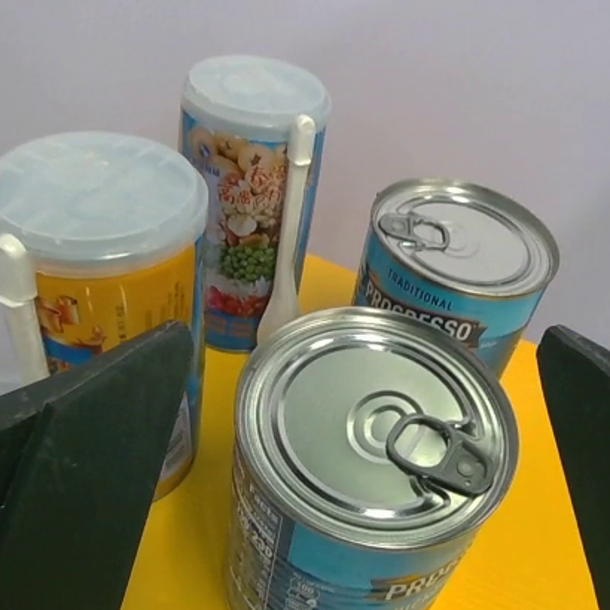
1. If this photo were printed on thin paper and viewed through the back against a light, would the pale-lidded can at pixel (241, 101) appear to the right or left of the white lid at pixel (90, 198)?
left
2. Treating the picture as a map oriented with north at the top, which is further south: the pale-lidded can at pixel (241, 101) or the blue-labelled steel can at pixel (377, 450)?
the blue-labelled steel can
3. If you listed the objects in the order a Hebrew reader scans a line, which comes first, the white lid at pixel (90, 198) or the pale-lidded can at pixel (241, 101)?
the pale-lidded can
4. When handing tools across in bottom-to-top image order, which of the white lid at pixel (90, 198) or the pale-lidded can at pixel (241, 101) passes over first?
the white lid
